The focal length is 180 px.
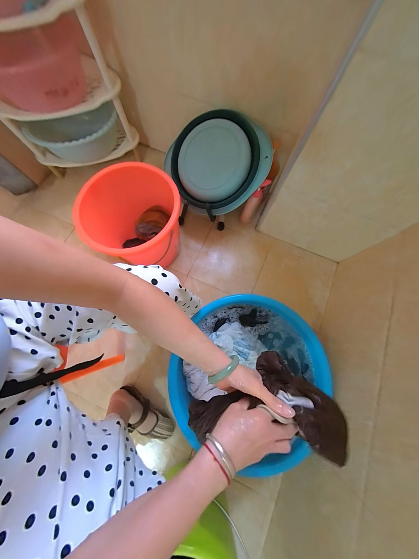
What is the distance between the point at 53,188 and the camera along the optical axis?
92.8 centimetres

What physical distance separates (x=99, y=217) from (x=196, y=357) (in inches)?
24.38

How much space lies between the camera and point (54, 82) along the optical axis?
1.724 feet

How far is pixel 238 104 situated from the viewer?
938 mm

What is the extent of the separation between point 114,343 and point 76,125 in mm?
1008

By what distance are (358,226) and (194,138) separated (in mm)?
676

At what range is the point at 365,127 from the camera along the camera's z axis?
0.383m

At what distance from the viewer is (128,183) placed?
0.584m

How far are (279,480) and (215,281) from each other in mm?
747

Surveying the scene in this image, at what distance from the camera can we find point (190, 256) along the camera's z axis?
0.812 meters

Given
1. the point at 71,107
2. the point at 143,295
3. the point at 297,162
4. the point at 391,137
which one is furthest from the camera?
the point at 71,107

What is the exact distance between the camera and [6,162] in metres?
0.669

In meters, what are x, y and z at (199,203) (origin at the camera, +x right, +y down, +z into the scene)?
(-0.039, -0.296, 0.684)

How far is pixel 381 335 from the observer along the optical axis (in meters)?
0.490

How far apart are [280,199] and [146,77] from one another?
25.88 inches

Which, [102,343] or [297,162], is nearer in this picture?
[297,162]

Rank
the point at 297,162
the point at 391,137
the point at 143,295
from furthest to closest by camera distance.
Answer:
the point at 297,162
the point at 391,137
the point at 143,295

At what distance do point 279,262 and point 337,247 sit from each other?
23.2cm

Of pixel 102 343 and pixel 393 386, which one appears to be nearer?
pixel 393 386

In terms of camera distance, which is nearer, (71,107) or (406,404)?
(406,404)

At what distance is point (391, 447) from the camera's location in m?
0.368

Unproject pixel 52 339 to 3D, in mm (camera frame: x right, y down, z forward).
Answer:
(-337, 129, 378)

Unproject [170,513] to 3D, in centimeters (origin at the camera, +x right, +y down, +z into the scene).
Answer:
(-4.7, 28.0, 21.1)
